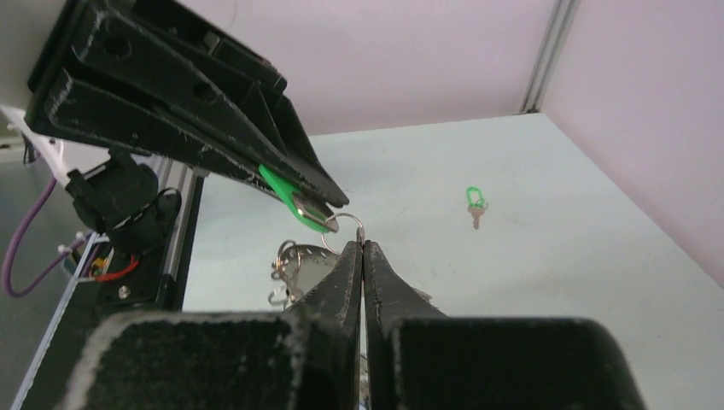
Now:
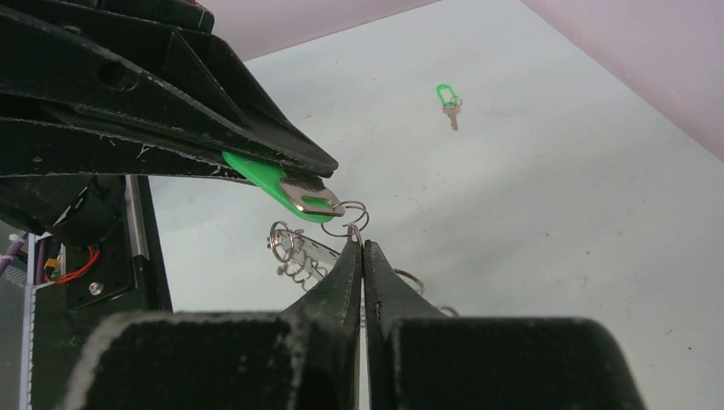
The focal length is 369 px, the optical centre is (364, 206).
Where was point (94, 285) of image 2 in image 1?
[123, 289]
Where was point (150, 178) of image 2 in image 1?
[200, 213]
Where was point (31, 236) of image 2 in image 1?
[93, 236]
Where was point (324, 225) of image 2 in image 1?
hidden
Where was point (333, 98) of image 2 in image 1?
[372, 180]
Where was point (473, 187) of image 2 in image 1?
[481, 284]
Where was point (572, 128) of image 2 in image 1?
[591, 250]
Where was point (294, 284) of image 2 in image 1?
hidden
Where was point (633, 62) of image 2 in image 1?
[662, 202]
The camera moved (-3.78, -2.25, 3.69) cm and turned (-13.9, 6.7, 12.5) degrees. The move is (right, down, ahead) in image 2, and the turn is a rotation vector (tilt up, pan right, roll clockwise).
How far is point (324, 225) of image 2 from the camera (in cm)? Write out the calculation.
Match in image 1: hidden, so can't triangulate
Depth ≈ 45.1 cm
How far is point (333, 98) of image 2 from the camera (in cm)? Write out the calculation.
Match in image 1: (372, 180)
Lens distortion: small
Without the rotation = (372, 180) rotated by (13.9, -6.7, -12.5) degrees = (312, 91)
Disparity in x = 312 - 333 = -21 px
Pixels from centre = 312 - 364 = -52 px
Depth = (focal length · move right - pixels from centre · move ahead) / disparity = (369 · (-3.78) - (-52) · 3.69) / (-21) = (-1394.82 - (-191.88)) / (-21) = -1202.94 / (-21) = 57.3 cm
